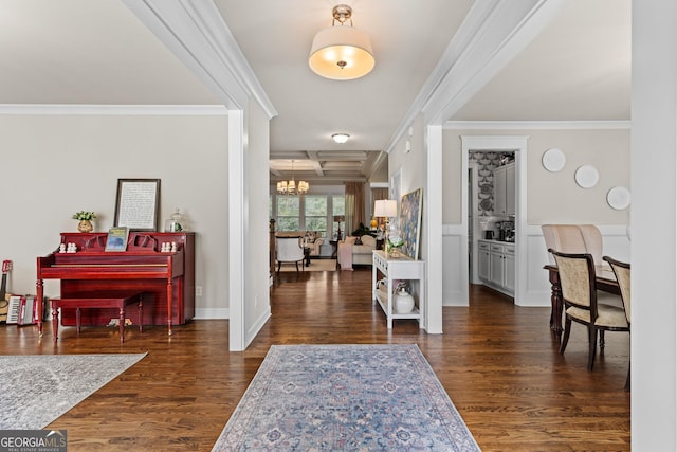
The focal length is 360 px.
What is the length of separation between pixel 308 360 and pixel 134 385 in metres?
1.26

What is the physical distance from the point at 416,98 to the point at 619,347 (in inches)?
123

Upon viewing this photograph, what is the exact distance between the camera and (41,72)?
328 cm

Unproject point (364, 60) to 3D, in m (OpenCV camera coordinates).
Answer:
(0.18, -1.15, 2.50)

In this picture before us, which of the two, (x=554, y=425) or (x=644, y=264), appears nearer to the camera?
(x=644, y=264)

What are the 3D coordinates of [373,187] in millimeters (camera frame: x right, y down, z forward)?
(1096, -1177, 11133)

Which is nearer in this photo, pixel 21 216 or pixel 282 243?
pixel 21 216

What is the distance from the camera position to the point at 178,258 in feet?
12.8

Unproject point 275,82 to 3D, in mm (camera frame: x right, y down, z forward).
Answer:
(-618, -1412, 3533)

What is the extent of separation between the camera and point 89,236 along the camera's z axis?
3998 millimetres

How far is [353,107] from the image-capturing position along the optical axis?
428cm

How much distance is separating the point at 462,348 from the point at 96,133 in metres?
4.67

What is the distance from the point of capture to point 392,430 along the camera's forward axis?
1947 mm

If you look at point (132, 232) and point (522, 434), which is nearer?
point (522, 434)

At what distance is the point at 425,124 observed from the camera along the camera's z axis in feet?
12.6

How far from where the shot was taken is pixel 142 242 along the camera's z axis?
4.07 m

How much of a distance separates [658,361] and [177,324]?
4.10 m

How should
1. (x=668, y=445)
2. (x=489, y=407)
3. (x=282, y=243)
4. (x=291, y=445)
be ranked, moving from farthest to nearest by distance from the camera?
(x=282, y=243) > (x=489, y=407) > (x=291, y=445) > (x=668, y=445)

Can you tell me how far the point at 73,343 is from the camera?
11.3ft

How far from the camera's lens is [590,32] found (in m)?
2.60

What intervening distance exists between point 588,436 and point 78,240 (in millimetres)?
4814

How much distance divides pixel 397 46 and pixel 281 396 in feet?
8.80

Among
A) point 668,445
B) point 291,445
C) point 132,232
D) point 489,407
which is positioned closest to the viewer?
point 668,445
